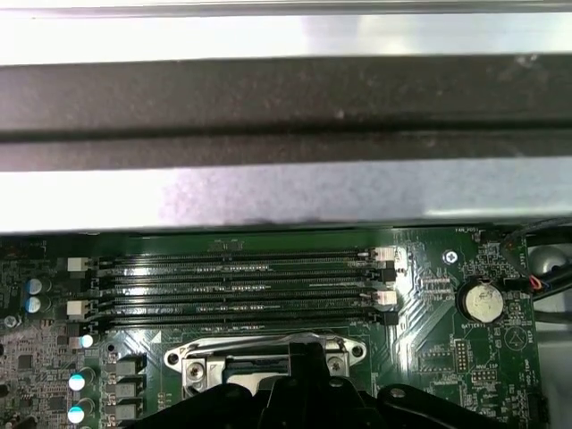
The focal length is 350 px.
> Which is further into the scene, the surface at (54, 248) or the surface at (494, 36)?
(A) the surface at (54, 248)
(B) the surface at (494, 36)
B
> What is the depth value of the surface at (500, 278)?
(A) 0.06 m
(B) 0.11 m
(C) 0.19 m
C
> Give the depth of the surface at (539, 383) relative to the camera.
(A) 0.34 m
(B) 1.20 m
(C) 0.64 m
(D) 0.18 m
D
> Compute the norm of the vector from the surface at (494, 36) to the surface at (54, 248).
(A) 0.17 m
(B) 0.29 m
B
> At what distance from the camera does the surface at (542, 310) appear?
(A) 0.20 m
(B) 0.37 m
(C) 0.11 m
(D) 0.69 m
A
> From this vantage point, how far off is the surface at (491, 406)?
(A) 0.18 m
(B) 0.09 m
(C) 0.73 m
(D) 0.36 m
A
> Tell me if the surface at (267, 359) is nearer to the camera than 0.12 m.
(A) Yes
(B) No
B
